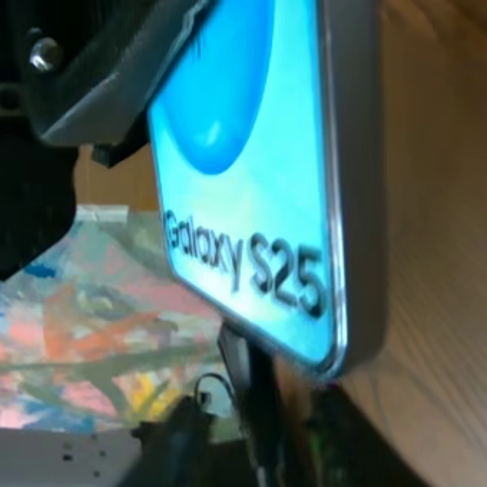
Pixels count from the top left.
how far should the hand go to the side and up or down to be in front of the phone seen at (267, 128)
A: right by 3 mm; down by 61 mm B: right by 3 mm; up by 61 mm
B

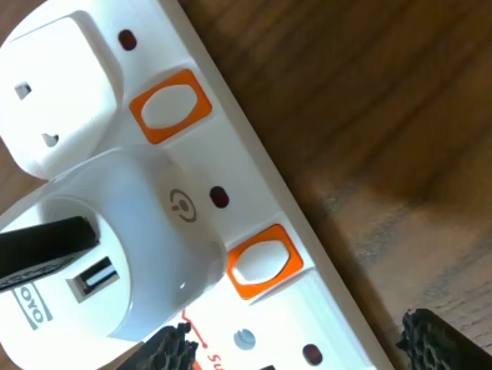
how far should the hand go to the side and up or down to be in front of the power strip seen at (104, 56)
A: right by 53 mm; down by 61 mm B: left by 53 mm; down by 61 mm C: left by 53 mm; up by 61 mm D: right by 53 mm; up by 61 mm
C

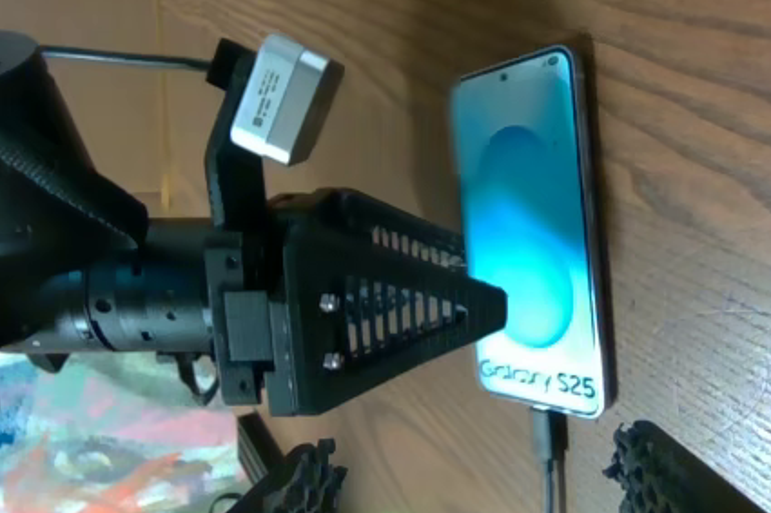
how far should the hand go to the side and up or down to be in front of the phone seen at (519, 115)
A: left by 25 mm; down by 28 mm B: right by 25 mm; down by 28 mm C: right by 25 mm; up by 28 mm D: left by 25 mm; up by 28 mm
C

